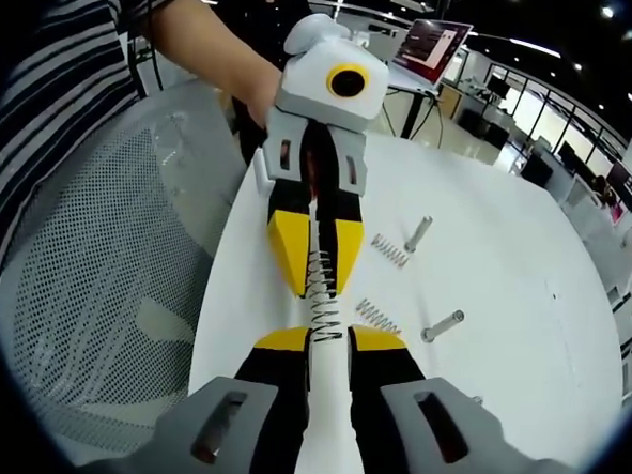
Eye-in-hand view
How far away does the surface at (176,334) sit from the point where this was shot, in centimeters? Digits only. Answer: 19.0
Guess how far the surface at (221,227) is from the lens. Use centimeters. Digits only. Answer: 29.2
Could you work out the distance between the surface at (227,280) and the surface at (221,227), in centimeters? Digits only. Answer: 10.0
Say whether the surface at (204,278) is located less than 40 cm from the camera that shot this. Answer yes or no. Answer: yes
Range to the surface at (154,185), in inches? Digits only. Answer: 7.8
